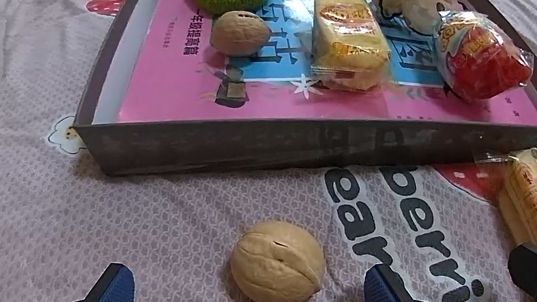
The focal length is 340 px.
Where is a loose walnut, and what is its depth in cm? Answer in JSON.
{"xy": [278, 271], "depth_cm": 11.2}
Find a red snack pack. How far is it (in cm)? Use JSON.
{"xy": [481, 60], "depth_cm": 15.3}
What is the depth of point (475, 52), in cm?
15.4
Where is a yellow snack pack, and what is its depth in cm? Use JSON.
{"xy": [349, 39], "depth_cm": 17.2}
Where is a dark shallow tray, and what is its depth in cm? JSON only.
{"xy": [312, 142], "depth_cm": 14.7}
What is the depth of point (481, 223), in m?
0.140
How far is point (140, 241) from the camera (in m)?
0.138
